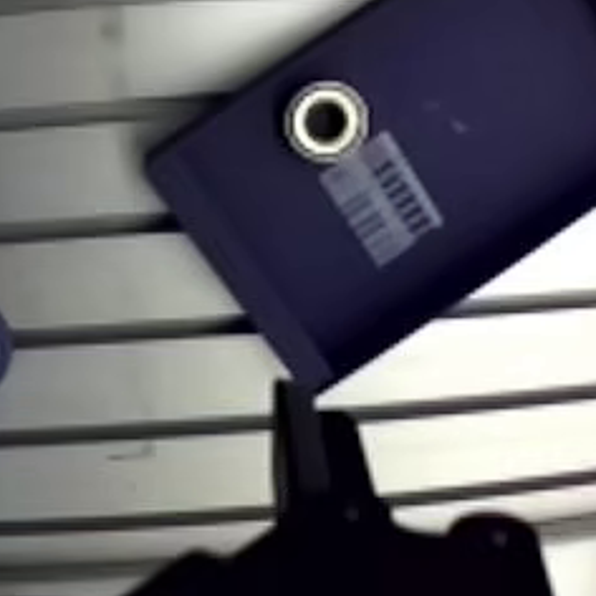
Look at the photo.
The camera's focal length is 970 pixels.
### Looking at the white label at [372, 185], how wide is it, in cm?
3.7 centimetres.

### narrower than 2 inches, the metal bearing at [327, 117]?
Yes.

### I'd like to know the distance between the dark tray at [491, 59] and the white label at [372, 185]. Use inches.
3.0 inches.

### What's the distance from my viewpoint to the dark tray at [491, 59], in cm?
40.1 centimetres.

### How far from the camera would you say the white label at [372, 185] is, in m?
0.415 metres.

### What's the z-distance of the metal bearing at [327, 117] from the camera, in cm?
40.3 centimetres.

